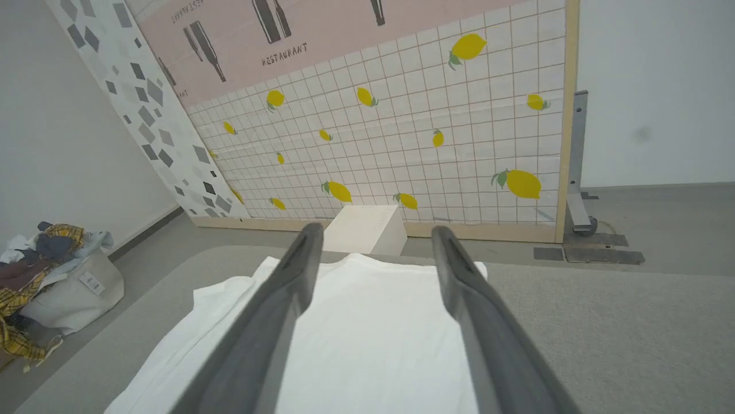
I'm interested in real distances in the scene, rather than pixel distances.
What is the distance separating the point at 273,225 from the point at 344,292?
106.8 cm

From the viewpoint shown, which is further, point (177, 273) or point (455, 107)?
point (455, 107)

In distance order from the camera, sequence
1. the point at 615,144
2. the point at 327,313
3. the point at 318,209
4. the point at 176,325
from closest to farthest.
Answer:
the point at 327,313 < the point at 176,325 < the point at 615,144 < the point at 318,209

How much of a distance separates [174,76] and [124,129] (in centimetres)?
98.5

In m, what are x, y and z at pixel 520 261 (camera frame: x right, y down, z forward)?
(0.427, 0.158, 0.785)

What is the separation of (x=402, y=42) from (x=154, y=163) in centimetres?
145.1

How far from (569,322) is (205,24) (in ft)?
3.750

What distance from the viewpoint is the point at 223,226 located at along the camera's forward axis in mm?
1562

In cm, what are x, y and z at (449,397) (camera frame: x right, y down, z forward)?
(6.8, 15.9, 23.1)

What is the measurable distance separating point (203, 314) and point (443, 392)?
0.354 m

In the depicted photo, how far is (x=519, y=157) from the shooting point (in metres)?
0.715

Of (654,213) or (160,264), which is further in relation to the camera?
(160,264)

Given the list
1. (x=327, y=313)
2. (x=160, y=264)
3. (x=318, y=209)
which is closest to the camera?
(x=327, y=313)

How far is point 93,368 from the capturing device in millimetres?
388

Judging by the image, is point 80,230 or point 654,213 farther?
point 80,230

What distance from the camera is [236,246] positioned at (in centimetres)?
60.3

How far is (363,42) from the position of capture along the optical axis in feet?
2.352

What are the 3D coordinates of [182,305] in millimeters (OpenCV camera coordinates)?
(-304, 164, 459)

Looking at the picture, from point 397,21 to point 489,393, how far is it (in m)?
0.766

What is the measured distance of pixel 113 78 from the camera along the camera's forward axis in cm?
120.4

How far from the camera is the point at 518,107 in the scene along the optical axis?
25.80 inches

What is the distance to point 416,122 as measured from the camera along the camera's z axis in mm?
779

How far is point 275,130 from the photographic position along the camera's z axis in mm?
1004
